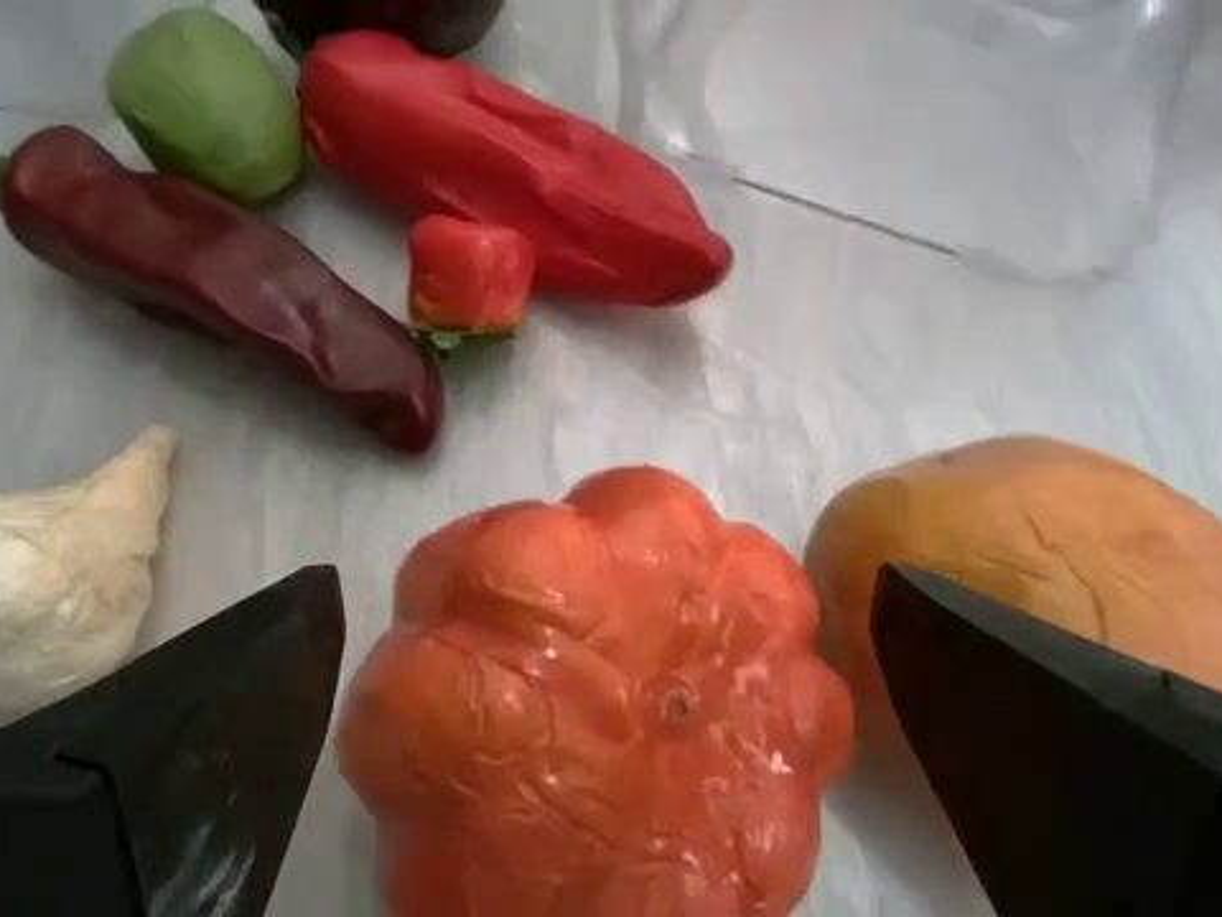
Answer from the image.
[request] Would cropping away the right half of the photo leave the green fruit at pixel (202, 100) in it?
[reply] Yes
[request] In 'from the camera, the red pepper at pixel (434, 136) is on the ___ of the green fruit at pixel (202, 100)', which option is incorrect, right or left?
[reply] Left
[request] Listing them left to right as the camera sees them, which should I name first, the red pepper at pixel (434, 136) or the dark maroon pepper at pixel (133, 230)?
[reply] The dark maroon pepper
